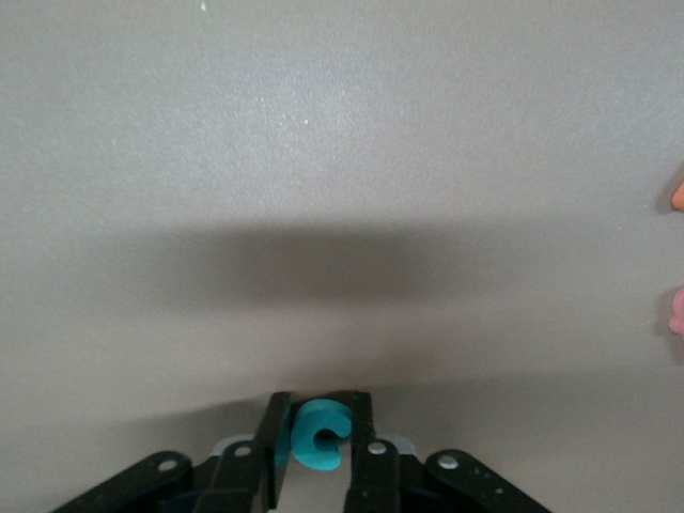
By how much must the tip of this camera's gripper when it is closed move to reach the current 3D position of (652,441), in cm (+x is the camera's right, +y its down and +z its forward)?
(13.8, 1.3, 0.7)

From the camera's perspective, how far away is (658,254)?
0.159m

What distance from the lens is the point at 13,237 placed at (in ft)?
0.455

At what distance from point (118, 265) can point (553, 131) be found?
16.1cm

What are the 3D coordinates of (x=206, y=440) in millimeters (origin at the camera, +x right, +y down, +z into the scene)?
(-52, 68, 155)

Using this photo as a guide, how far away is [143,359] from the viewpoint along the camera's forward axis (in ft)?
0.487

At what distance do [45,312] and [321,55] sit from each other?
0.427 ft

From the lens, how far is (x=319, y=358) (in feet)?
0.505

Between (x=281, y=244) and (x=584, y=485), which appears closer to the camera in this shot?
(x=281, y=244)

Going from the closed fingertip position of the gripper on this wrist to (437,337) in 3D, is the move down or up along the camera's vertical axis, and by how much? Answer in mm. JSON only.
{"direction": "up", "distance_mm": 34}

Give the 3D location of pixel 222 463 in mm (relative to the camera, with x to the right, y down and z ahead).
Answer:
(-33, 55, 112)

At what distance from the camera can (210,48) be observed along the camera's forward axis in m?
0.135

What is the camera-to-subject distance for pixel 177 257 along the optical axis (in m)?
0.144

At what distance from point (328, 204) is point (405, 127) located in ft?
0.124

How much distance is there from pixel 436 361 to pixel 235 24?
0.138 m

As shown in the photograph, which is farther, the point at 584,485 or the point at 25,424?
the point at 584,485

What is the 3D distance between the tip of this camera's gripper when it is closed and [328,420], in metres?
0.018

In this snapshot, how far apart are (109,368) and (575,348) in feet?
0.578

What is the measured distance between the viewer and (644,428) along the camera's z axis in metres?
0.170

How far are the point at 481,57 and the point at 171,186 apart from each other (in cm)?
11.5

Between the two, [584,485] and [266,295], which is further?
[584,485]

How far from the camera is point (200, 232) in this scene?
0.143m

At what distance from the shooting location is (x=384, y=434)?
16.0 cm

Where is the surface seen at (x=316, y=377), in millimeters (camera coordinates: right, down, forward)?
(-11, 44, 155)

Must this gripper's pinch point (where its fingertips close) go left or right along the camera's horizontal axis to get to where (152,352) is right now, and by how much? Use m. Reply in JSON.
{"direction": "left", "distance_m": 0.059}
